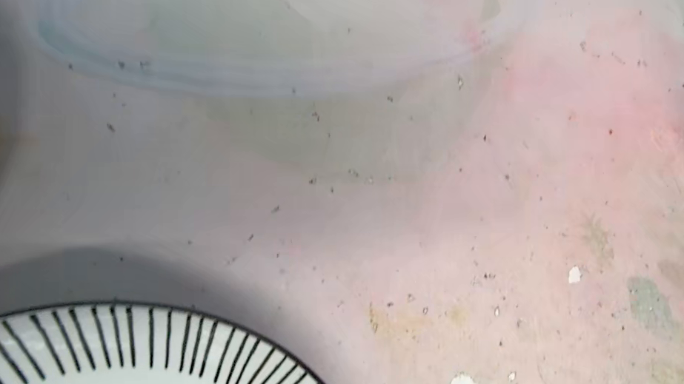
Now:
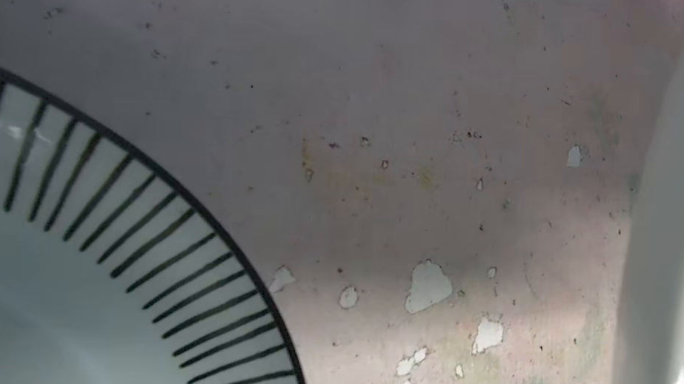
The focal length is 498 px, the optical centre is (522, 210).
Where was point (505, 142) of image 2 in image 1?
[514, 276]
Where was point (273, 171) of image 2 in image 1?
[352, 329]
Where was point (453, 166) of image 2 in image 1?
[475, 302]
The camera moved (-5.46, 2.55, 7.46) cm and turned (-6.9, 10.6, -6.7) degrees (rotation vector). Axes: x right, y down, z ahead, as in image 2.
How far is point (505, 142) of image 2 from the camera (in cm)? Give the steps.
Match in image 1: (514, 276)
Lens distortion: small
Corrected for the turn = (514, 276) rotated by (6.9, -10.6, 6.7) degrees = (417, 210)
Parallax in x = 417 - 505 = -88 px
Pixels from centre = 417 - 522 = -105 px
Depth = (focal length * move right - pixels from centre * move ahead) / parallax = (498 * (-5.46) - (-105) * 7.46) / (-88) = (-2719.08 - (-783.3)) / (-88) = -1935.78 / (-88) = 22.0 cm
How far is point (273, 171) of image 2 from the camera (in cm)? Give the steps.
Match in image 1: (352, 329)
Lens distortion: small, but non-square pixels can throw off triangulation
Depth by eye ≈ 16.1 cm
